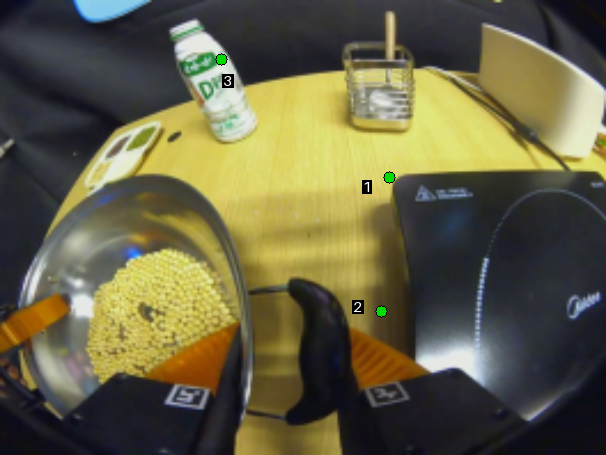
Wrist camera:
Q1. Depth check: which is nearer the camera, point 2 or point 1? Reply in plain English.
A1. The closer one is point 2.

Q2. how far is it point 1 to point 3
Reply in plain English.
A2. They're about 24.4 cm apart.

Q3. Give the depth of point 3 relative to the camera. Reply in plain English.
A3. It's about 21.9 cm away.

